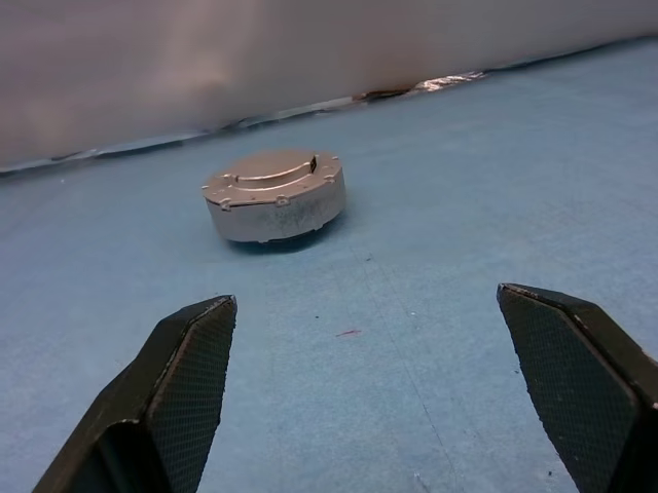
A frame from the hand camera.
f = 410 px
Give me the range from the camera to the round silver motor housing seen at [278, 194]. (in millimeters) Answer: 238 millimeters
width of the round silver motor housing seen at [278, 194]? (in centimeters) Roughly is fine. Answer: 9 centimeters
